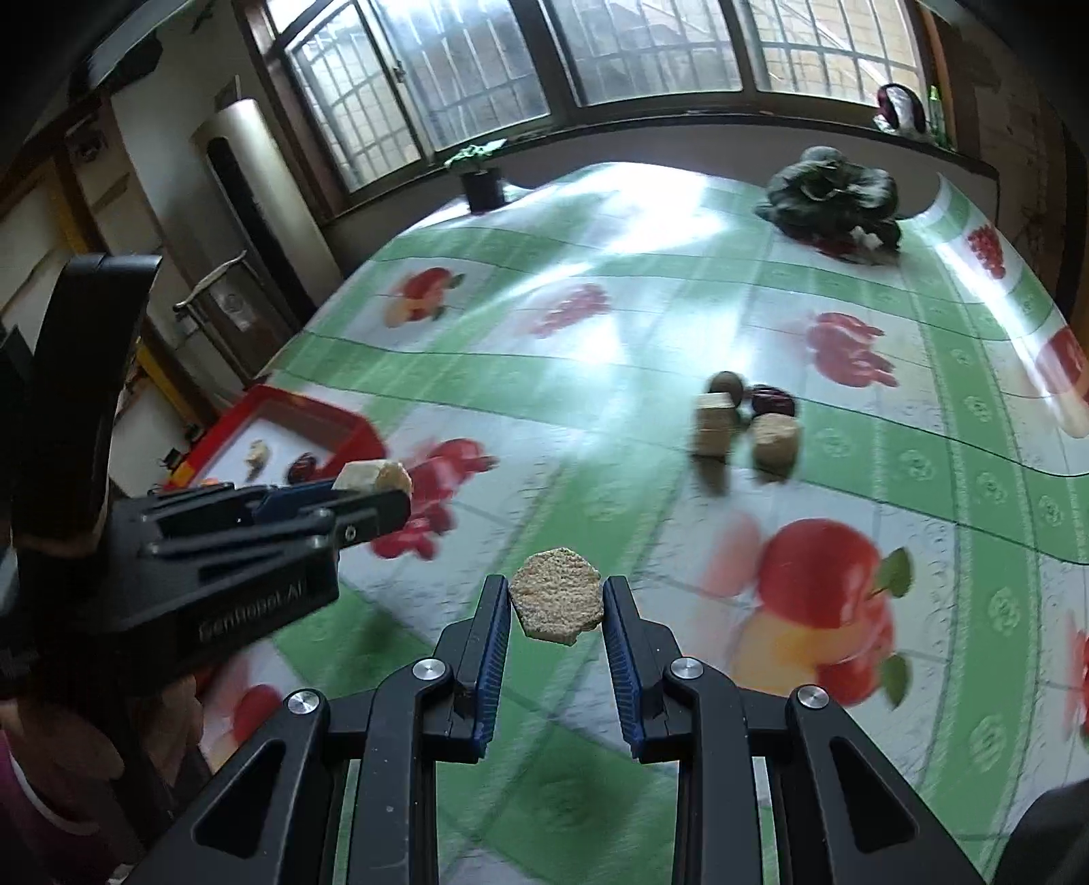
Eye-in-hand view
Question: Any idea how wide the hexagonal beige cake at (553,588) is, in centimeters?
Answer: 2.5 cm

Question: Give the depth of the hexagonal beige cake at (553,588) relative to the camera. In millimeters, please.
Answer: 116 mm

